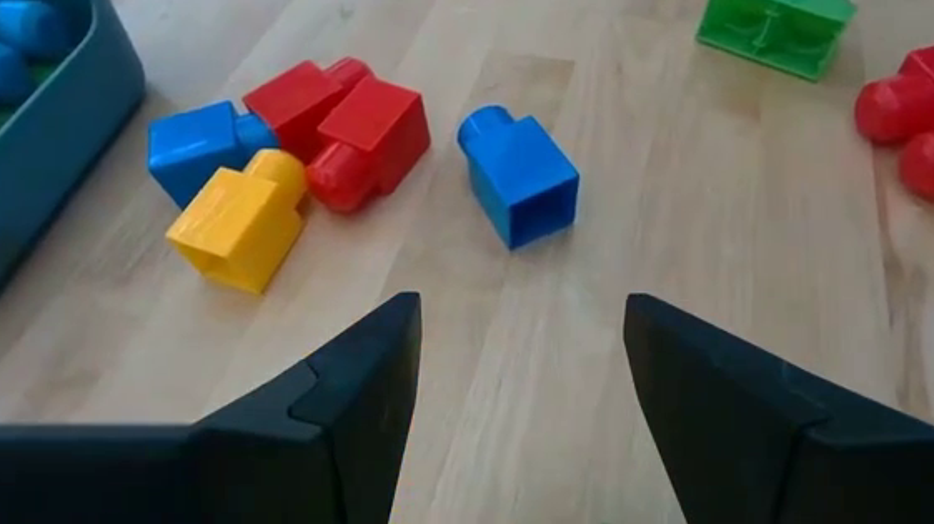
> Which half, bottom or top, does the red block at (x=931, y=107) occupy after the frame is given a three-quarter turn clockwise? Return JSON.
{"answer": "top"}
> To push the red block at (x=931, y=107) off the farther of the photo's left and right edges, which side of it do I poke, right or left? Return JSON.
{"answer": "right"}
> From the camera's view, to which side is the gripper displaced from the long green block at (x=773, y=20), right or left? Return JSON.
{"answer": "left"}
